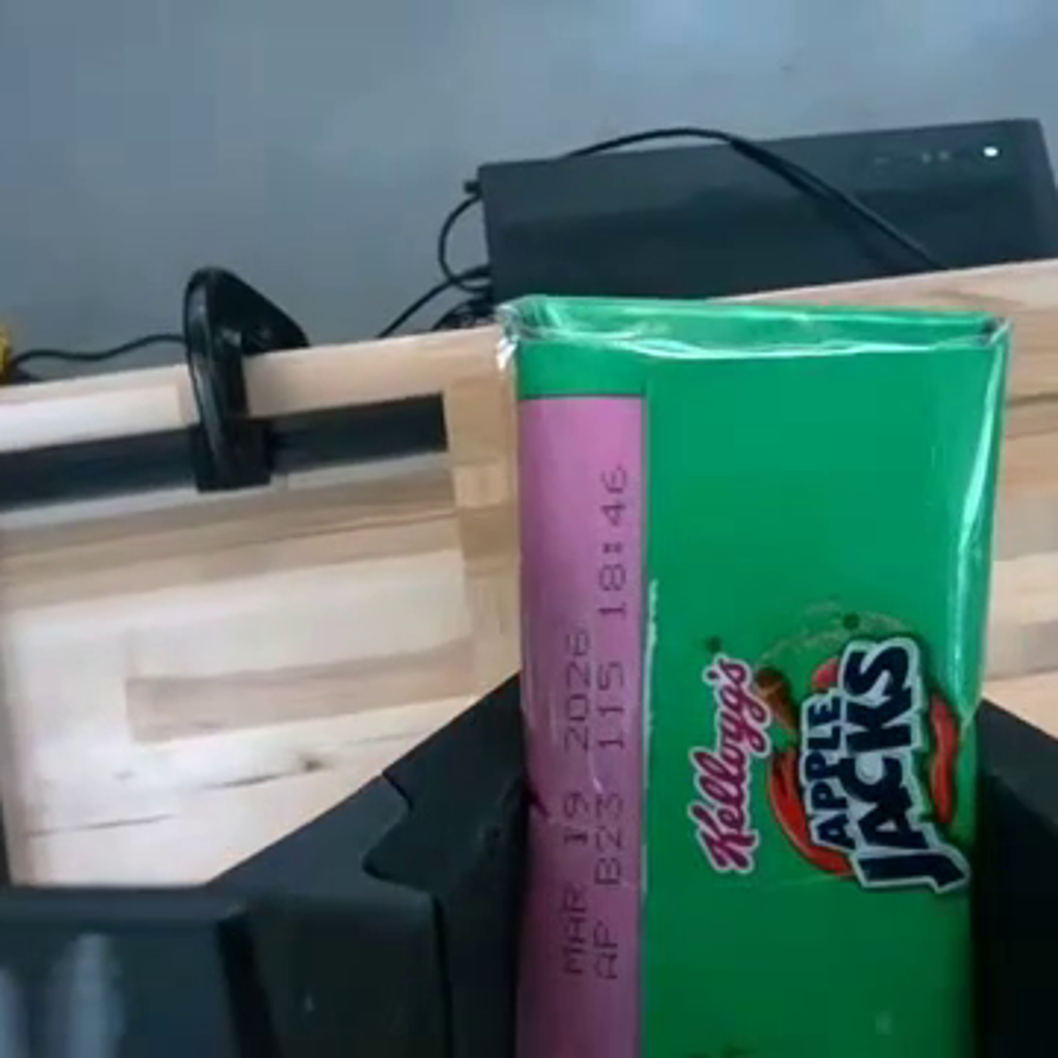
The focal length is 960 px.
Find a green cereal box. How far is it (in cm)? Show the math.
Position in the image: (762, 442)
Edges: (524, 678), (980, 678)
Apparent size = 980 - 524 = 456 px
Physical size: about 3.6 cm
Distance = focal length * physical size / apparent size = 960 * 3.6 / 456 = 7.6 cm
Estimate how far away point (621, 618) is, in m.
0.075
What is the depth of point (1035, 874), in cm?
7.0
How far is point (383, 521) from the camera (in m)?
0.366
